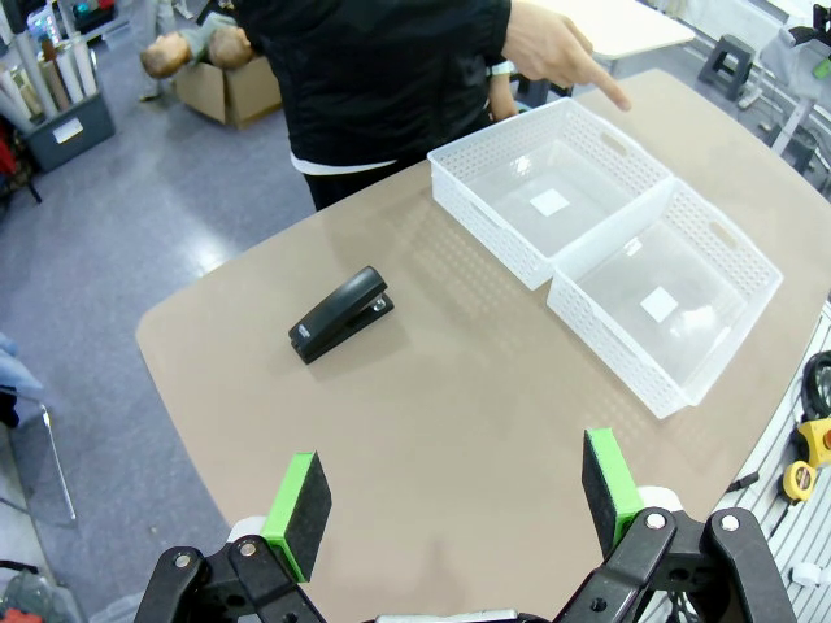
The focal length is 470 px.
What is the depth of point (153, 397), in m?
1.384
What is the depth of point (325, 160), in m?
0.733
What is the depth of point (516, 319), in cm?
53.5
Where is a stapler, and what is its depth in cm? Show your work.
Position in the image: (340, 317)
Opposite edges: (294, 350), (385, 283)
Apparent size = √((385 − 294)² + (350 − 283)²) = 113 px
Physical size ≈ 11.6 cm
Distance = focal length × physical size / apparent size = 470 × 11.6 / 113 = 48.2 cm
